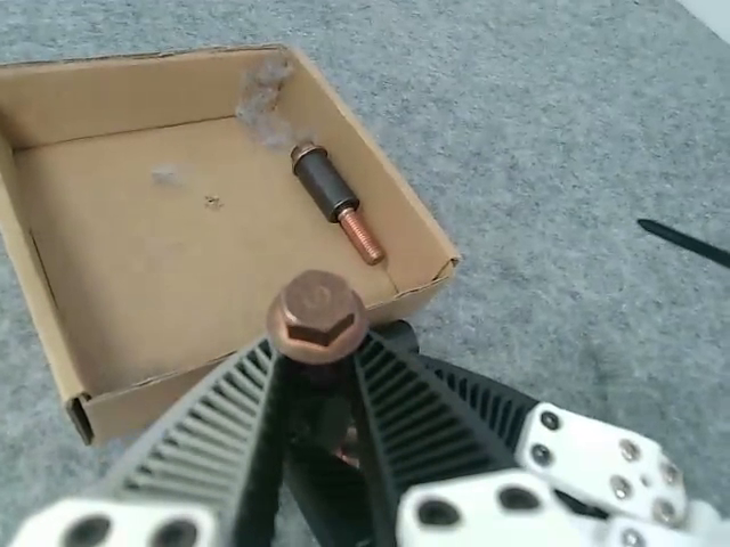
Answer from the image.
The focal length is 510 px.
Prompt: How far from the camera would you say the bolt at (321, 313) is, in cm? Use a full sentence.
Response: The range from the camera to the bolt at (321, 313) is 11.0 cm.

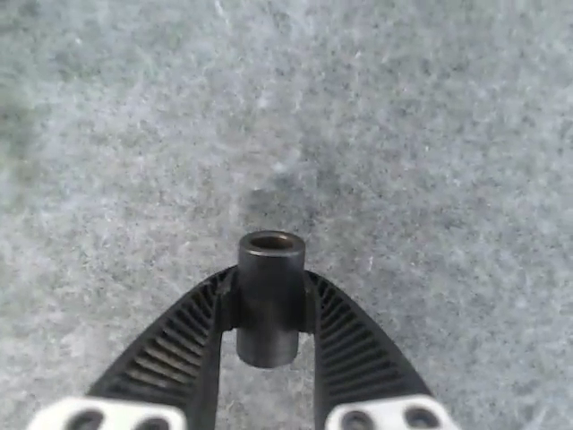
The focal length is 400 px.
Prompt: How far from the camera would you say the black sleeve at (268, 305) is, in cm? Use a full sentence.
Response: The range from the camera to the black sleeve at (268, 305) is 11.2 cm.

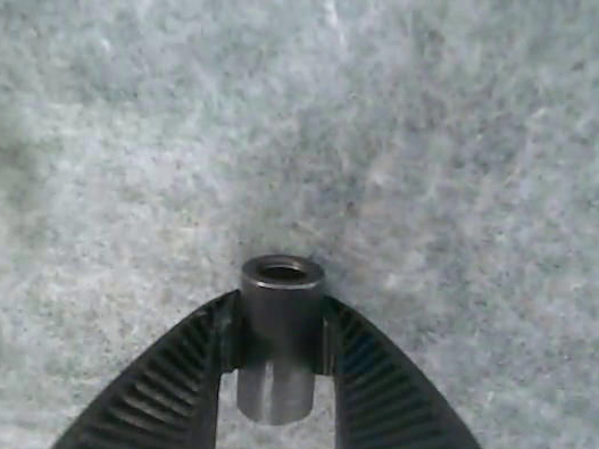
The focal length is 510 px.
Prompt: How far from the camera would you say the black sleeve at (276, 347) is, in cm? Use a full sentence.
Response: The range from the camera to the black sleeve at (276, 347) is 11.1 cm.

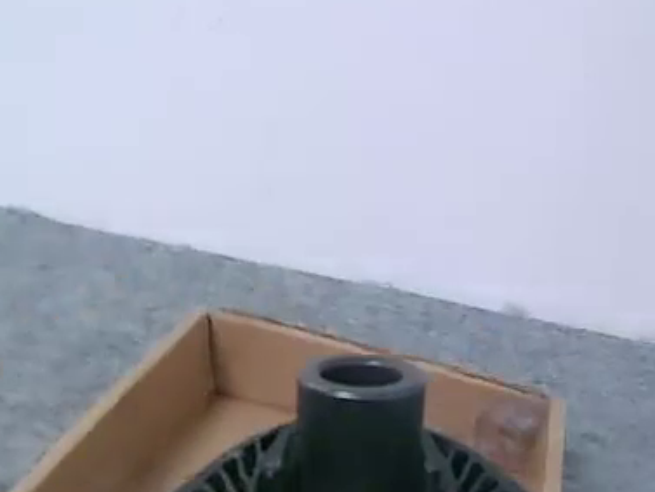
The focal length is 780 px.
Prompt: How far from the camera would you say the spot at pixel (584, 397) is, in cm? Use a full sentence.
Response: The range from the camera to the spot at pixel (584, 397) is 35.3 cm.

